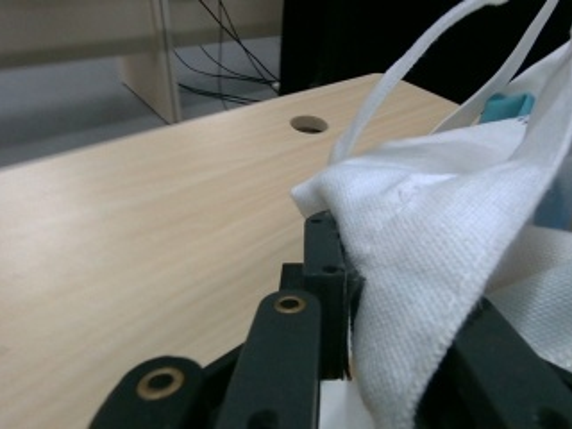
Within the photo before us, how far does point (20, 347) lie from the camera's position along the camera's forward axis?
0.248 meters

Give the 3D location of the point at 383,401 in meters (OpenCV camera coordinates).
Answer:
(0.018, 0.034, 0.070)

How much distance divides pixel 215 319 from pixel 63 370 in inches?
3.56

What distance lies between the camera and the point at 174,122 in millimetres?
1780

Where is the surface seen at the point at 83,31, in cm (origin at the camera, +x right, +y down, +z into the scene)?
(-68.5, -62.2, 137.4)

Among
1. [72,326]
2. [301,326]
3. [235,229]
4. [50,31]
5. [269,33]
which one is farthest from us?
[269,33]

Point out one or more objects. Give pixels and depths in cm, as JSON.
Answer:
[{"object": "white cloth", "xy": [440, 233], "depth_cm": 7.6}]

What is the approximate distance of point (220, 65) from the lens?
2.326 m

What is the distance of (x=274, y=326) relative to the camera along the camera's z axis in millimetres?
66

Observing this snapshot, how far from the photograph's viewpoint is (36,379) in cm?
23.3

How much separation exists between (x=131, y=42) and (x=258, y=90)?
2.500ft

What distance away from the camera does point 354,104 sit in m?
0.569

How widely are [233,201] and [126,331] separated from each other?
0.500 feet

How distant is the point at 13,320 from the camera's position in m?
0.263

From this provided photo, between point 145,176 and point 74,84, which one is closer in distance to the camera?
point 145,176

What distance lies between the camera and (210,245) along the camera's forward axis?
0.324 metres

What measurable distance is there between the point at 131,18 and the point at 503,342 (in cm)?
166.6

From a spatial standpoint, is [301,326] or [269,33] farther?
[269,33]
